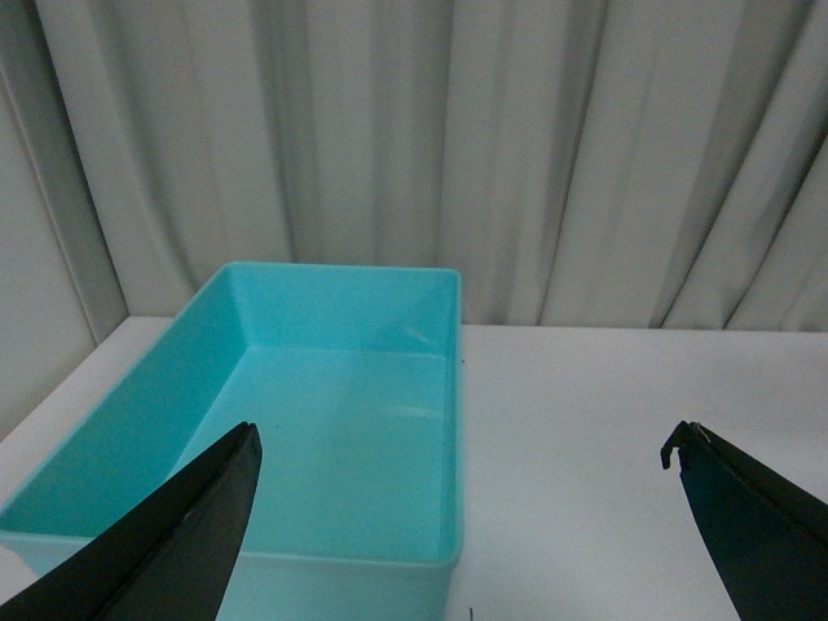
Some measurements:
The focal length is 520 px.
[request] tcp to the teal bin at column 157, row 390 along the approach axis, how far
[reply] Around 23.8cm to go.
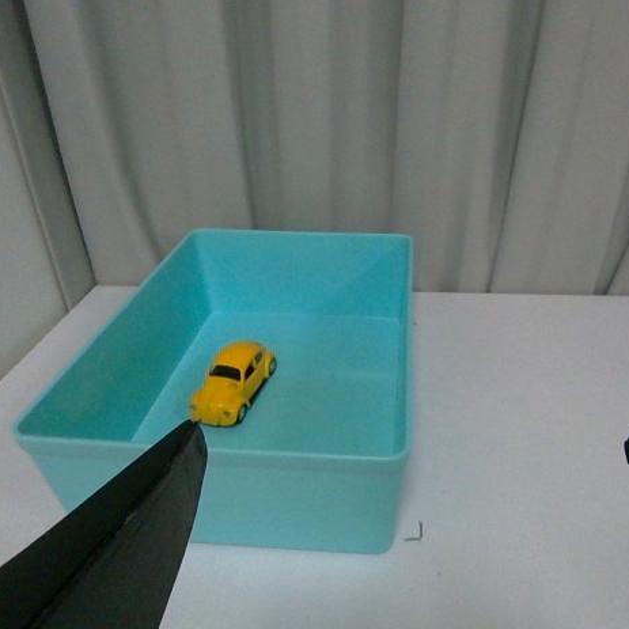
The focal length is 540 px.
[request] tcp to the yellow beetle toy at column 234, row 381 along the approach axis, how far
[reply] Around 27.4cm to go.
